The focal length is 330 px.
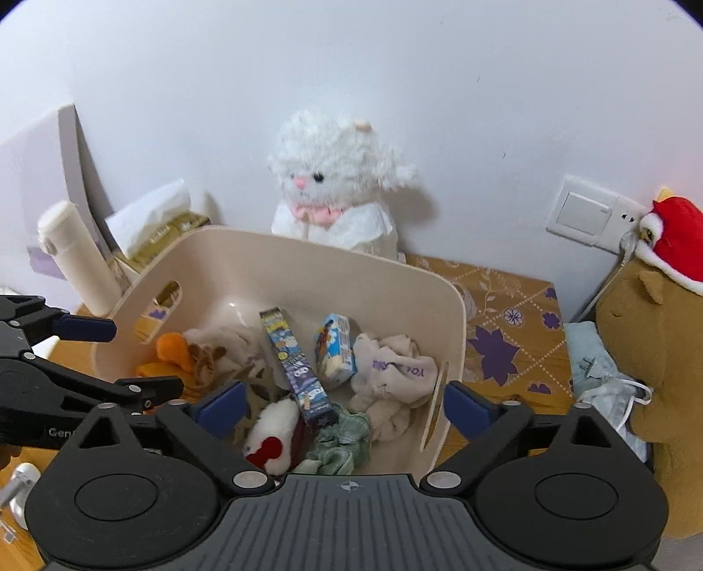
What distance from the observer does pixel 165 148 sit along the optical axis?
39.9cm

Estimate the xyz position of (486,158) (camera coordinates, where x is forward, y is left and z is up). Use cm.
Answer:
(33.7, -15.8, 17.6)

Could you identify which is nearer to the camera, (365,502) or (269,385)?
(365,502)

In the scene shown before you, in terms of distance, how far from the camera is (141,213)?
1.177 ft

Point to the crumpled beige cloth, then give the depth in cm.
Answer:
[396, 378], 26.3 cm

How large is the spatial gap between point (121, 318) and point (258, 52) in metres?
0.325

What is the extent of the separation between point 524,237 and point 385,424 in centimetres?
31.4

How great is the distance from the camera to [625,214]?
30.3 centimetres

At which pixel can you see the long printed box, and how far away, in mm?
(292, 365), 292 mm

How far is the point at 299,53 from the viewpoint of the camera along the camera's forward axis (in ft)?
0.928

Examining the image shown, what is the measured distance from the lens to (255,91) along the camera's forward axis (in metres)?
0.324

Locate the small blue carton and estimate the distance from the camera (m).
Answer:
(335, 352), 0.300 m

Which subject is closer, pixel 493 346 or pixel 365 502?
pixel 365 502

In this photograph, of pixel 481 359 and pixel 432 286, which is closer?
pixel 432 286

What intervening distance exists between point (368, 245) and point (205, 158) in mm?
292

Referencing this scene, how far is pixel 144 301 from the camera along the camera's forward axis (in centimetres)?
27.6

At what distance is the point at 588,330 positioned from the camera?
381 millimetres

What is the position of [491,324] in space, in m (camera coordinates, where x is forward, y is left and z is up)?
(0.385, -0.174, -0.021)

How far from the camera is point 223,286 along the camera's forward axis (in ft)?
1.200

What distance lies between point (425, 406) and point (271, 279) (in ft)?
0.688
